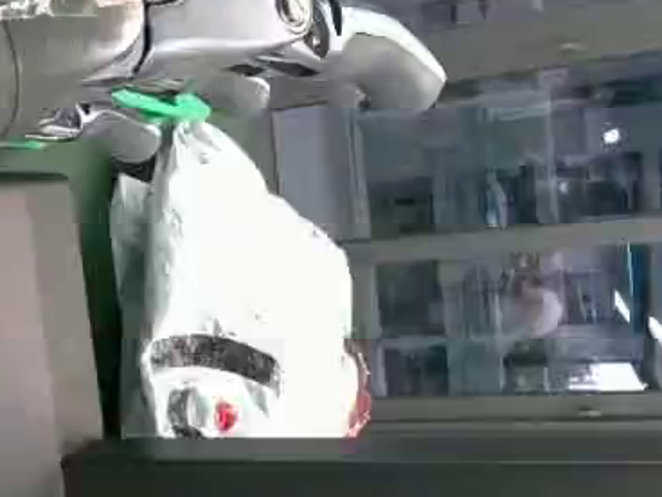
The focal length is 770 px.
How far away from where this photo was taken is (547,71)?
182.9 cm

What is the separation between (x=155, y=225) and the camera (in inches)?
17.90

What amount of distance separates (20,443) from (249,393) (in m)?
0.150

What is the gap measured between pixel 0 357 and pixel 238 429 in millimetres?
154

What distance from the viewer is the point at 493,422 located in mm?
1864

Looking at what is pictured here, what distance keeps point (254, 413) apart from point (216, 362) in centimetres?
3.7

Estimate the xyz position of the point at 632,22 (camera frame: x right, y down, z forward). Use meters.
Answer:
(0.647, -0.488, 1.758)

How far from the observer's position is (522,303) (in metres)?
1.885

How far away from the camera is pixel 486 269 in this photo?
1907 millimetres

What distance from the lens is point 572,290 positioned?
6.072ft

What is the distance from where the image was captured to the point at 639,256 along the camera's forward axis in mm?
1806

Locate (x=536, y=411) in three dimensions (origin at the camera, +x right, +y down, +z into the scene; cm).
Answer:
(47.4, 38.2, 182.9)

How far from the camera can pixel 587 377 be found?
72.68 inches

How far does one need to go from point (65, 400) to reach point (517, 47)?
165.1 centimetres

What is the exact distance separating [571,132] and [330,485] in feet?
5.411

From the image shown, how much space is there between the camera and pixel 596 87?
1.809 metres

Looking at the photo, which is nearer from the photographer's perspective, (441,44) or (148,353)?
(148,353)

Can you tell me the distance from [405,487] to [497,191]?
64.37 inches

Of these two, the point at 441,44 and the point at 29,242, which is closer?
the point at 29,242

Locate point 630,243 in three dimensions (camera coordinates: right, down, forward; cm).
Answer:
(66.7, -0.7, 180.1)
